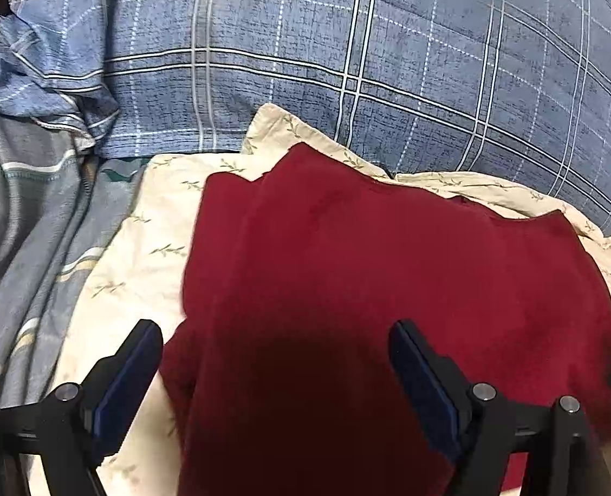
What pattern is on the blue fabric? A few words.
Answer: plaid with pale lines
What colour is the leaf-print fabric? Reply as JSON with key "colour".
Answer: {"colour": "cream"}
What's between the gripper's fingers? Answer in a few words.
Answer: dark red cloth
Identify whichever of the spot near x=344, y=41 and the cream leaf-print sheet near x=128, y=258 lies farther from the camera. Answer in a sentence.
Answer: It would be the spot near x=344, y=41.
